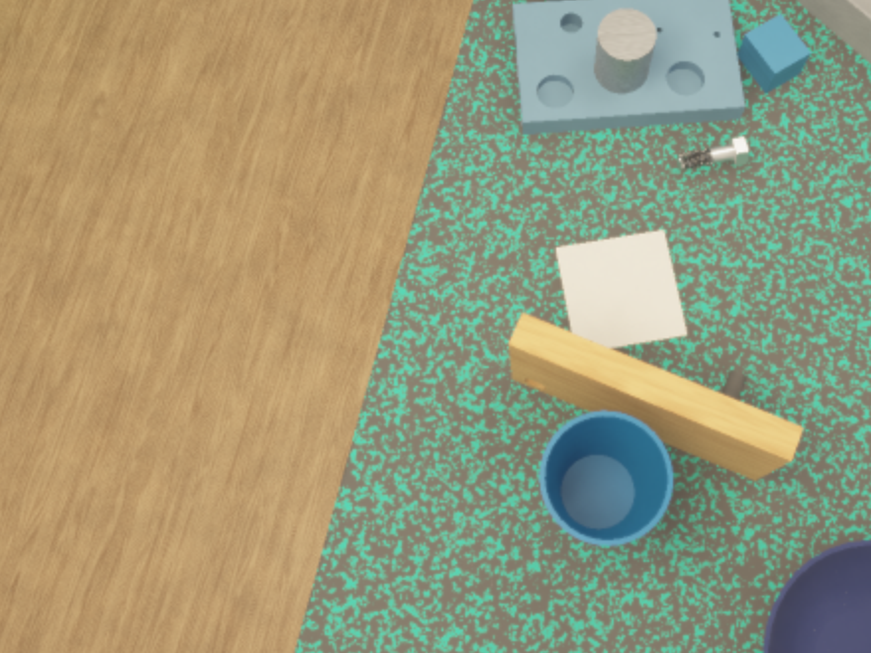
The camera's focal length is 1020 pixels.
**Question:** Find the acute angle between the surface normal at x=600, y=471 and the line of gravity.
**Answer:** 0 deg

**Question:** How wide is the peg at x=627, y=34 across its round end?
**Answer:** 3.9 centimeters

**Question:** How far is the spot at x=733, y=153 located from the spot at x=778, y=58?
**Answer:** 7.5 centimeters

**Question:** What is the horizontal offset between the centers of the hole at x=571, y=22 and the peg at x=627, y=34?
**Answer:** 5.1 centimeters

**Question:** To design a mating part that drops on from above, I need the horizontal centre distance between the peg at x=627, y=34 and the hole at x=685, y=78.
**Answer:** 4.6 centimeters

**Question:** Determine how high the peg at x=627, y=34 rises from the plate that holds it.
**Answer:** 4.7 centimeters

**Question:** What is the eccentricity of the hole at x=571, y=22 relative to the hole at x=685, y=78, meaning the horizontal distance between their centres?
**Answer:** 9.2 centimeters

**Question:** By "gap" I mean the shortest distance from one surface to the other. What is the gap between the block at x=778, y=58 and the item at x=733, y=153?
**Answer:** 4.5 centimeters

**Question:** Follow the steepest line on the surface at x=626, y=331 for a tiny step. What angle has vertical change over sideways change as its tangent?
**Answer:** 0 deg

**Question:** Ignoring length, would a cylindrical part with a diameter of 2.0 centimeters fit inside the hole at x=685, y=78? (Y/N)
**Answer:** Y

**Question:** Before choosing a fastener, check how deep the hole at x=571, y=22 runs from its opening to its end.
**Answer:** 1.5 centimeters

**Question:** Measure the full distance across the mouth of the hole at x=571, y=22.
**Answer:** 1.6 centimeters

